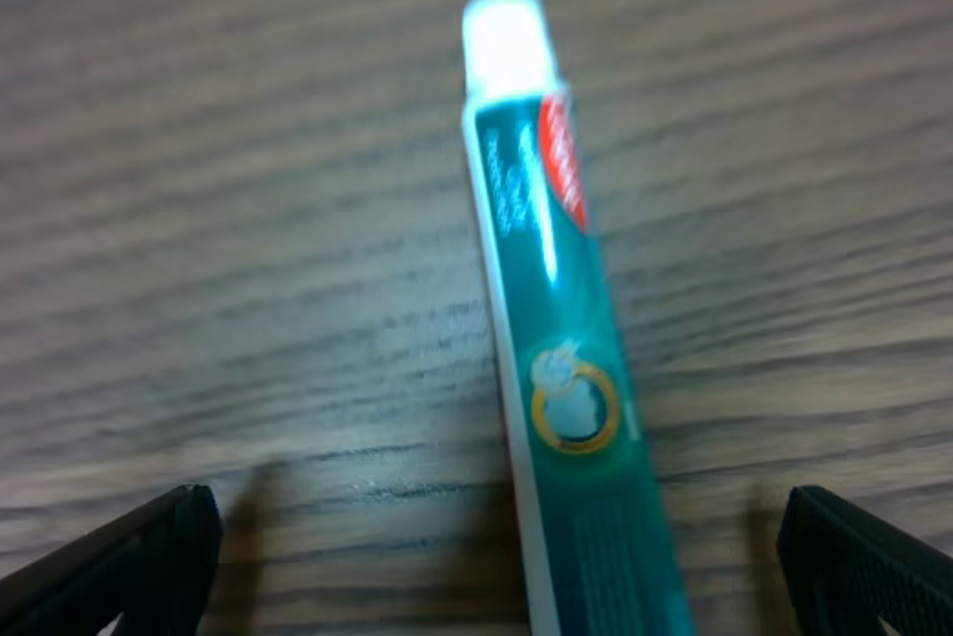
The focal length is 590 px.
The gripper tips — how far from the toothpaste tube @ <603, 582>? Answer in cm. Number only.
2.1
